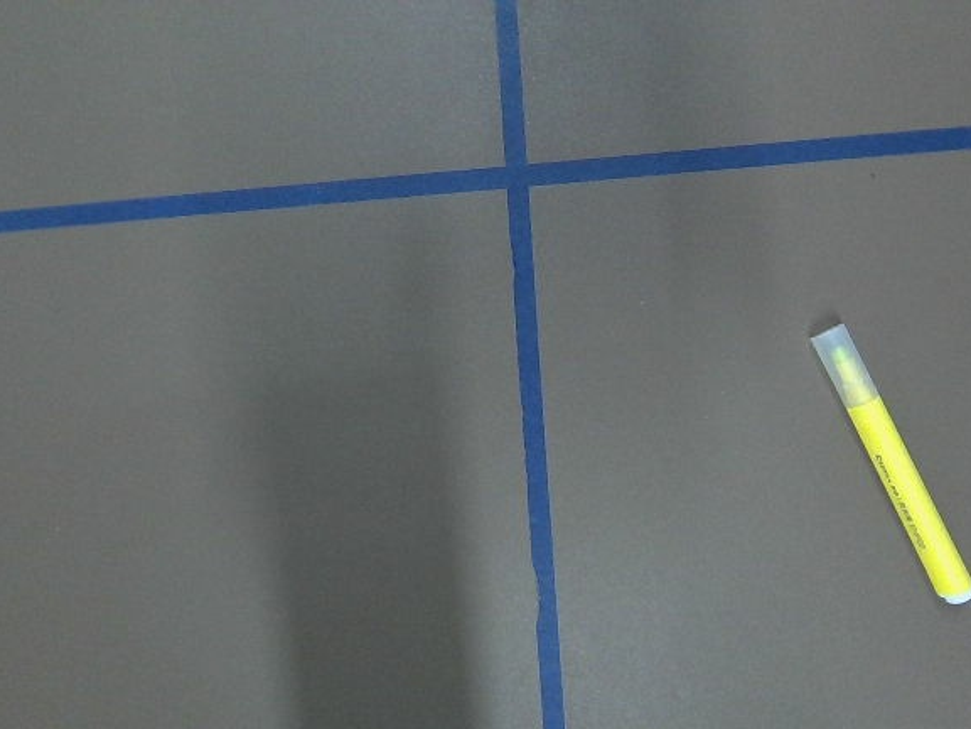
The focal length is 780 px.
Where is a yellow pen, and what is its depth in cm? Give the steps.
Pixel: (838, 353)
Endpoints: (826, 330), (962, 602)
Size in pixels = √((962 − 826)² + (602 − 330)²) = 304 px
Actual size ≈ 13.5 cm
Distance = focal length × actual size ÷ size in pixels = 780 × 13.5 ÷ 304 = 34.6 cm
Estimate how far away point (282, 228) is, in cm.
36.7
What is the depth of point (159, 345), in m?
0.37
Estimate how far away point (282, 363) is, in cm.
36.9
